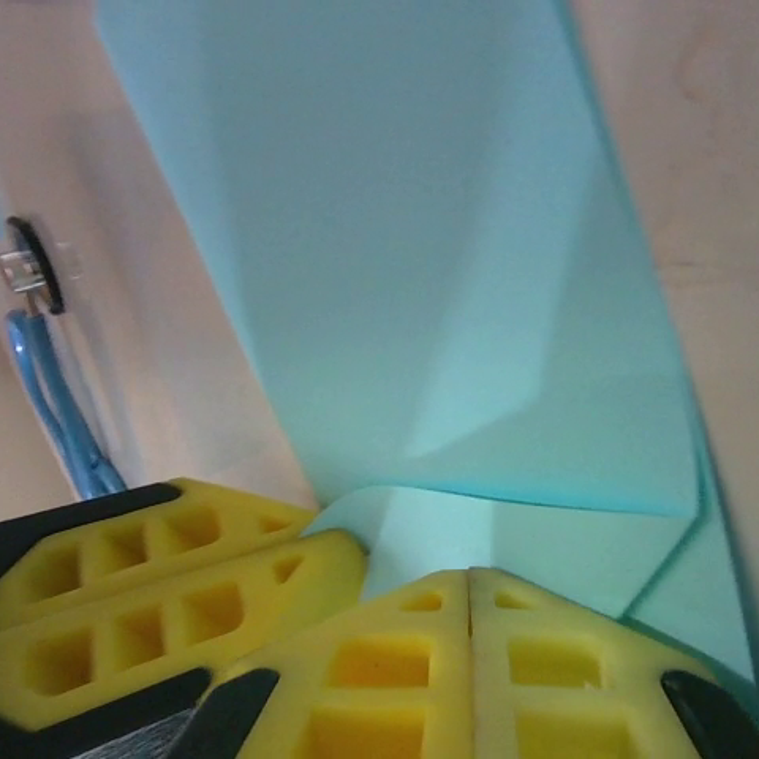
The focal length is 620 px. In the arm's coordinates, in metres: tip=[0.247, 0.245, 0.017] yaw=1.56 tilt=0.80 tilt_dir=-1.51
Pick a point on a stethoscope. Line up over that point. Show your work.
Stethoscope: at (27, 269)
Going straight down, the gripper lands at: (499, 579)
Offset right in the image ≈ -0.272 m
Offset up in the image ≈ -0.017 m (measured in the arm's xy plane; from this camera angle, the point appears above the landing spot)
Image right, in the arm's axes = (cos(yaw), sin(yaw)) = (cos(1.56), sin(1.56)) = (0.011, 1.000)
Image up, in the arm's axes = (-sin(yaw), cos(yaw)) = (-1.000, 0.011)
Move = offset right × image right + offset up × image up = -0.272 × (0.011, 1.000) + (-0.017) × (-1.000, 0.011) = (0.014, -0.272) m
Target = tip + move = (0.247, 0.245) + (0.014, -0.272) = (0.261, -0.027) m
Length of the move = √(0.014² + (-0.272)²) = 0.272 m
Lined up to begin with (within 0.02 m)? 0.272 ≥ 0.02, so no
